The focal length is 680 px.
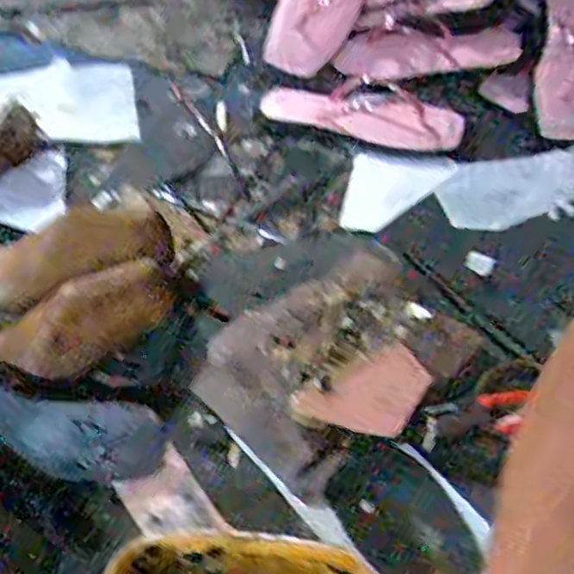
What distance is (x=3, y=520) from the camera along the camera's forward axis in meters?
0.53

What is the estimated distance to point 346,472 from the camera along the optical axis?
599 millimetres

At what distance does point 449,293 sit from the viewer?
75.5 centimetres

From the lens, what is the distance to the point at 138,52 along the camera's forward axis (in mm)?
939

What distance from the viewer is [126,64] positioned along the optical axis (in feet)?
3.02

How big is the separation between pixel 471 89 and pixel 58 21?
0.58 metres

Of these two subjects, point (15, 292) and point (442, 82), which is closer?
point (15, 292)

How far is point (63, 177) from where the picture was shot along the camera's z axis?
78.2 centimetres

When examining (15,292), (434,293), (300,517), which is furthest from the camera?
(434,293)

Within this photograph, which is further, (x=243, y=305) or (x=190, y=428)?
(x=243, y=305)

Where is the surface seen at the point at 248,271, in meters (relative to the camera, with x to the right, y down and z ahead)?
(-0.043, -0.015, 0.736)

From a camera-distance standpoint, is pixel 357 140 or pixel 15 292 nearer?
pixel 15 292

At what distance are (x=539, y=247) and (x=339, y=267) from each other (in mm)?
236

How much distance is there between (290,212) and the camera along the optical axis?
825 millimetres

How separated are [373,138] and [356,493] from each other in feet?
1.52

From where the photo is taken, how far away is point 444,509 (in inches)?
23.40

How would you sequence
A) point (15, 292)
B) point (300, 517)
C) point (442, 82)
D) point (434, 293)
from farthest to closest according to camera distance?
point (442, 82) > point (434, 293) > point (15, 292) > point (300, 517)

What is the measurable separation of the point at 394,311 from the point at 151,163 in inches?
13.51

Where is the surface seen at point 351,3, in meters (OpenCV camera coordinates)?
(0.077, -0.356, 0.922)

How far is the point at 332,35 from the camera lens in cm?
94.7

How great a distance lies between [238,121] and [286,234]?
0.18 m

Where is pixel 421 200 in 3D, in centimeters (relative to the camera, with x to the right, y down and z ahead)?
(15.4, -9.7, 83.6)

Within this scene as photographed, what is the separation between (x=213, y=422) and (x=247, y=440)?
0.116 ft
